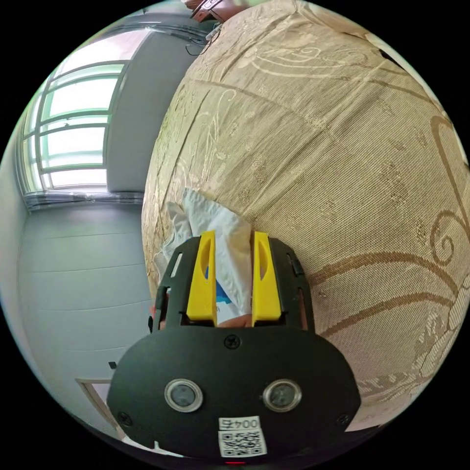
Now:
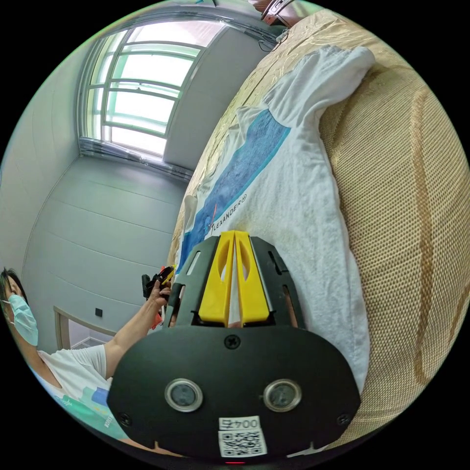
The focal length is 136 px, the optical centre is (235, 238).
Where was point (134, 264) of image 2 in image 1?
[119, 307]
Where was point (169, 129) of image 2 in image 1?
[106, 157]
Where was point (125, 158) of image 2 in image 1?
[71, 201]
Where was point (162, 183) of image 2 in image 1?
[114, 214]
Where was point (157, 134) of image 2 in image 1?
[96, 166]
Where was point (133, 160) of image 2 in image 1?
[79, 200]
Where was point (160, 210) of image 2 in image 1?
[122, 244]
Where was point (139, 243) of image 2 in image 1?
[116, 285]
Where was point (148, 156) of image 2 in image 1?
[92, 190]
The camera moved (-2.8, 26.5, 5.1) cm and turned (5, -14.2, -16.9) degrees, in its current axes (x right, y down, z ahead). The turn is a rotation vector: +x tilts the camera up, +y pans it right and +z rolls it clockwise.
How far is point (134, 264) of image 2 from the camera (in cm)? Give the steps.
In image 1: (119, 307)
Lens distortion: too large to triangulate
Estimated depth ≈ 157.5 cm
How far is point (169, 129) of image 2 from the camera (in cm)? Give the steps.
In image 1: (106, 157)
Lens distortion: too large to triangulate
Estimated depth ≈ 152.6 cm
